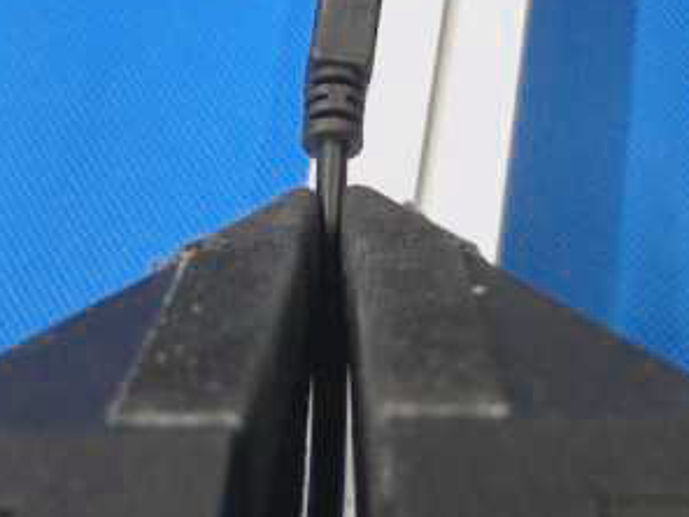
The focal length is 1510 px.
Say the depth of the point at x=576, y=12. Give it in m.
approximately 0.260 meters
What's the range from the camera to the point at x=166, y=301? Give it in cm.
approximately 11.8 centimeters
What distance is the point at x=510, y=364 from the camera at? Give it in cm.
approximately 10.6 centimeters
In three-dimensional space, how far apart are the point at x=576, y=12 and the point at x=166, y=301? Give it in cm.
approximately 15.8 centimeters
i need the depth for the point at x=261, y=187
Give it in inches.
approximately 9.5 inches
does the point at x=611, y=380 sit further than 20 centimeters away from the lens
no
